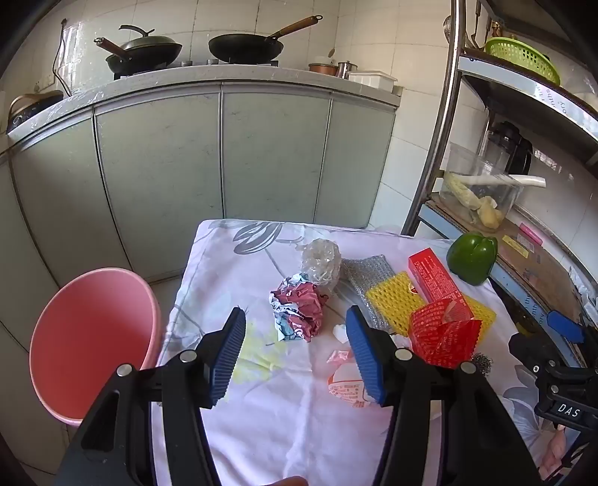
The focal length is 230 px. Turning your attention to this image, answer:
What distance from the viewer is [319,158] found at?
842mm

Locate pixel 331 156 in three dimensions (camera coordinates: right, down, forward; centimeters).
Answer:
(13.7, -39.1, 86.0)

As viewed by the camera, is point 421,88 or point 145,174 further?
point 421,88

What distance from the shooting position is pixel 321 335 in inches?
9.27

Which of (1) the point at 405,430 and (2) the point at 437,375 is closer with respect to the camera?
(1) the point at 405,430

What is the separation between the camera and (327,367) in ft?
0.680

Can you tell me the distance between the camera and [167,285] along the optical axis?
82.9 cm

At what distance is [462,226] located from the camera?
0.414 metres

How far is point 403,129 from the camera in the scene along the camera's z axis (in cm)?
86.1

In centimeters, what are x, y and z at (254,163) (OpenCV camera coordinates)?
(-14.4, -30.8, 73.3)

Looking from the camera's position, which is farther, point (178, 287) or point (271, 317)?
point (178, 287)

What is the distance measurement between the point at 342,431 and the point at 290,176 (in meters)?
0.814

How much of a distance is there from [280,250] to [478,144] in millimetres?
826

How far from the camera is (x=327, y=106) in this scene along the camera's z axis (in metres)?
0.711

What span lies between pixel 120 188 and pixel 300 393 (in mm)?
733

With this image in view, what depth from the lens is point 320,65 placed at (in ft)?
3.072

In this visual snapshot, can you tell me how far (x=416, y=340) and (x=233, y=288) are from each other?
0.685 feet
